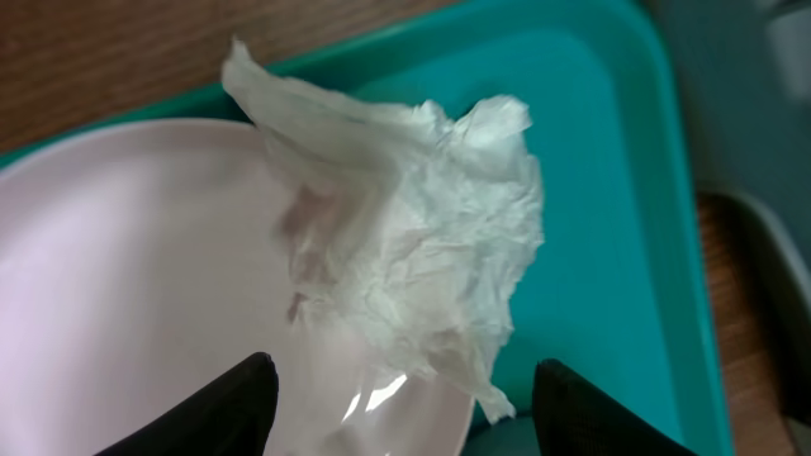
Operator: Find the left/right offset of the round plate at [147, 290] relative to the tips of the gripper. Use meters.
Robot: 0.090 meters left
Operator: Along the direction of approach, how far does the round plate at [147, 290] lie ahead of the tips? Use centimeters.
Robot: 4.8 centimeters
